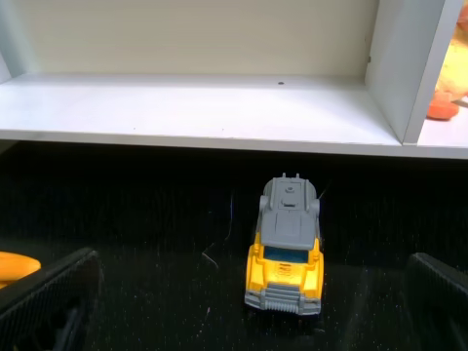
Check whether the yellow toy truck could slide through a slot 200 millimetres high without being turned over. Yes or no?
Yes

